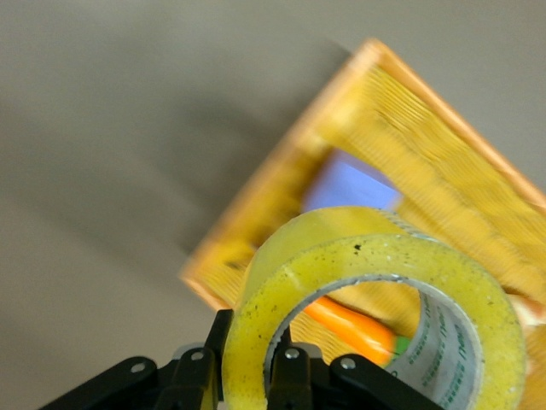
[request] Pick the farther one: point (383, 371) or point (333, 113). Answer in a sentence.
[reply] Between point (383, 371) and point (333, 113), the greater distance from the camera belongs to point (333, 113).
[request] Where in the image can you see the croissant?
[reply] I'd need a view that shows the croissant, and this one doesn't.
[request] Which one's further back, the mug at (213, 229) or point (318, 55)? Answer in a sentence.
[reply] This photo doesn't show any mug.
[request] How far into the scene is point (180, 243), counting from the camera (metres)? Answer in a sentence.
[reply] The range from the camera to point (180, 243) is 0.392 m.
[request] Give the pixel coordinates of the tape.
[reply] (375, 291)
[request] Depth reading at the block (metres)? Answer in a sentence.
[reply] The depth of the block is 0.286 m.
